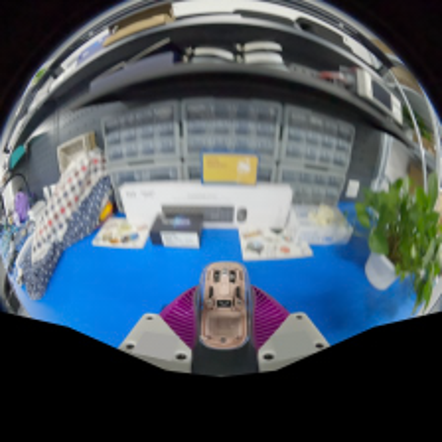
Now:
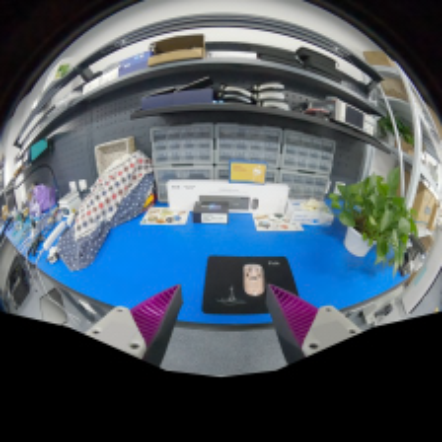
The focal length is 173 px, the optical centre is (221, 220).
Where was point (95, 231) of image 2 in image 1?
[47, 254]
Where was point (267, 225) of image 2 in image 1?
[259, 249]
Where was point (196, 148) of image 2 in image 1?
[157, 138]
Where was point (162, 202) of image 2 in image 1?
[122, 213]
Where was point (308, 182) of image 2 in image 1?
[318, 182]
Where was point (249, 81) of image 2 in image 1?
[234, 51]
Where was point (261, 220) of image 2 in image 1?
[251, 238]
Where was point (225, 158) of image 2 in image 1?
[197, 150]
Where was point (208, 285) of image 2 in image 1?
hidden
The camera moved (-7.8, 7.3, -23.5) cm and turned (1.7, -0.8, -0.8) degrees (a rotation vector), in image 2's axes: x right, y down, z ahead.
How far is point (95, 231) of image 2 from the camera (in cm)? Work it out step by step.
Same point in image 1: (47, 254)
Lens distortion: too large to triangulate
Estimated depth: about 57.4 cm
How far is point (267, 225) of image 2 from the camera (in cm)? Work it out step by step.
Same point in image 1: (259, 249)
Lens distortion: small
Corrected for the turn = (259, 249) rotated by (-1.7, 0.8, 0.8) degrees = (261, 255)
Parallax in y = 255 - 225 = 30 px
Pixels from centre = 255 - 220 = 35 px
Depth = (focal length * move down - pixels from centre * move ahead) / parallax = (173 * 7.3 - 35 * (-23.5)) / 30 = (1262.9 - (-822.5)) / 30 = 2085.4 / 30 = 69.5 cm
